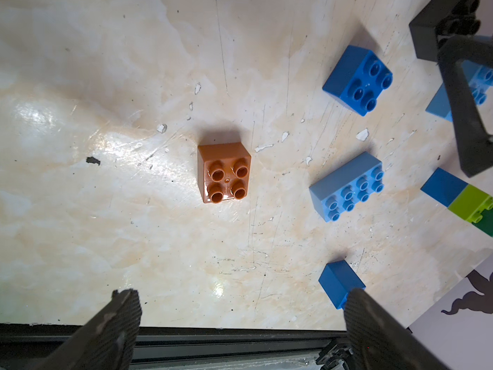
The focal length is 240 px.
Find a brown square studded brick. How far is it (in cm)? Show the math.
Pixel: (223, 170)
Edge pixels: (224, 144), (224, 199)
Size in the image = 199 - 144 = 55 px
Physical size: about 3.5 cm
Depth = focal length * physical size / size in the image = 240 * 3.5 / 55 = 15.3 cm
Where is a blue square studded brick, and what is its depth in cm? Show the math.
Pixel: (360, 77)
Edge pixels: (336, 63), (380, 93)
Size in the image = sqrt((380 - 336)^2 + (93 - 63)^2) = 53 px
Physical size: about 3.5 cm
Depth = focal length * physical size / size in the image = 240 * 3.5 / 53 = 15.8 cm
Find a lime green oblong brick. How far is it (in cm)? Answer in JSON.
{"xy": [473, 201], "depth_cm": 23.8}
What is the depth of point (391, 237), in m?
0.33
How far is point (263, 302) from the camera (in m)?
0.29
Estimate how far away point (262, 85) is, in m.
0.15
